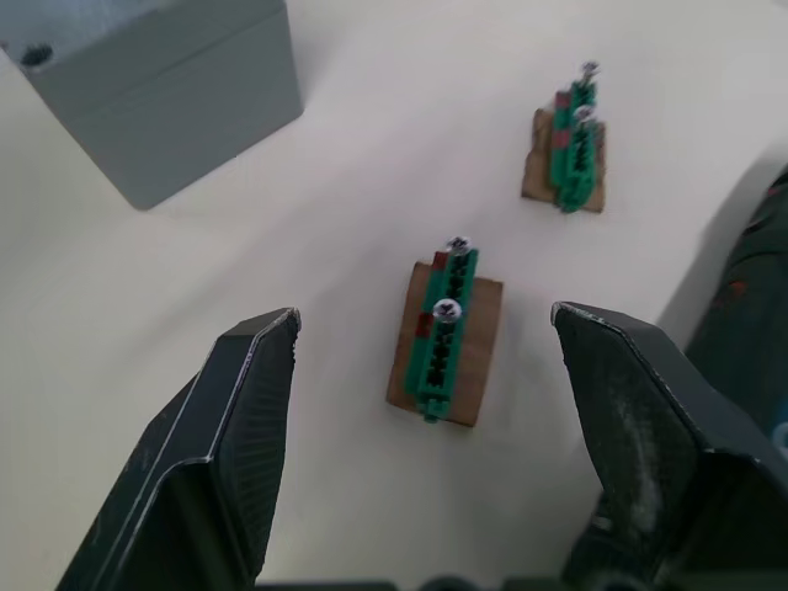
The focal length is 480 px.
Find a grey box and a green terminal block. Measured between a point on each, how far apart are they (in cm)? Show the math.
Grey box: at (165, 86), depth ≈ 13.4 cm
Green terminal block: at (431, 376), depth ≈ 11.9 cm
Gap in the image plane ≈ 10.8 cm
Depth gap = 13.4 - 11.9 = 1.5 cm
Straight-line distance = sqrt(gap in the image plane^2 + depth gap^2) = sqrt(10.8^2 + 1.5^2) = 10.9 cm
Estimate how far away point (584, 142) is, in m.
0.152
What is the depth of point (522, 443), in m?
0.123
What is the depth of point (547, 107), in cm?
17.3
